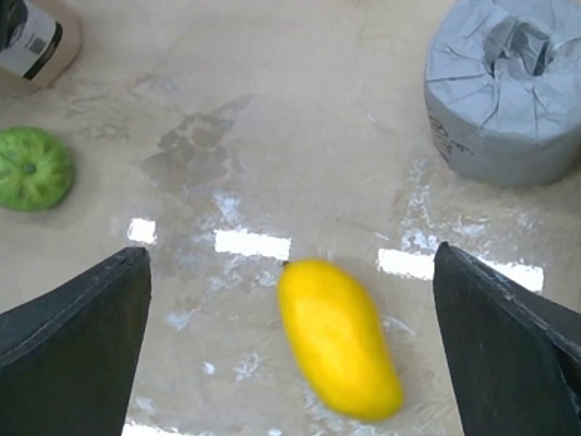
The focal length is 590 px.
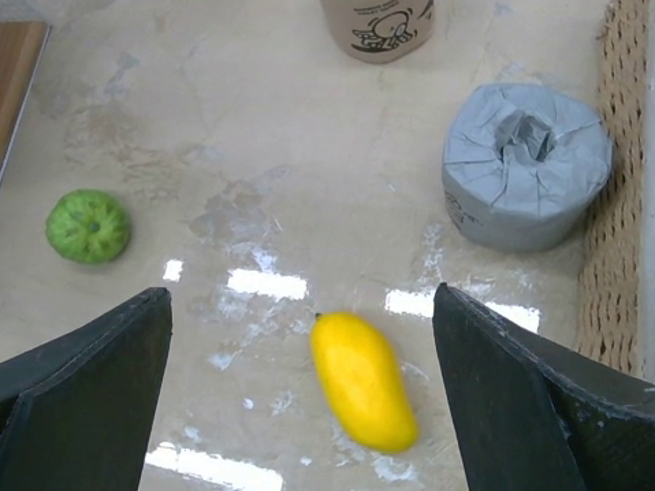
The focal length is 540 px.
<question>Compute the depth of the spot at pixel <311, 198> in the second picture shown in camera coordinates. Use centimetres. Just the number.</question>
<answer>52.2</answer>
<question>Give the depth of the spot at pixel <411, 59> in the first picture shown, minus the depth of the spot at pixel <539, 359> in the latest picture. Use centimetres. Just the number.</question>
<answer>39.0</answer>
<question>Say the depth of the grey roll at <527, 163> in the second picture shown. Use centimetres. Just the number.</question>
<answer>37.0</answer>
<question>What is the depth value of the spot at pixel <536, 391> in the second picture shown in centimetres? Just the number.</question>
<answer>8.4</answer>
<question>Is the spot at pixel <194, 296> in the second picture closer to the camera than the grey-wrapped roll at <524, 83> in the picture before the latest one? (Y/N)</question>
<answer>N</answer>
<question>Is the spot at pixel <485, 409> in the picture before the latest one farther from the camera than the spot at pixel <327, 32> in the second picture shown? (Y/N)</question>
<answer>N</answer>
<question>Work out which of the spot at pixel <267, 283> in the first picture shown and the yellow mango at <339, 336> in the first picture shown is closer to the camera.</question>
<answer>yellow mango at <339, 336> in the first picture shown</answer>
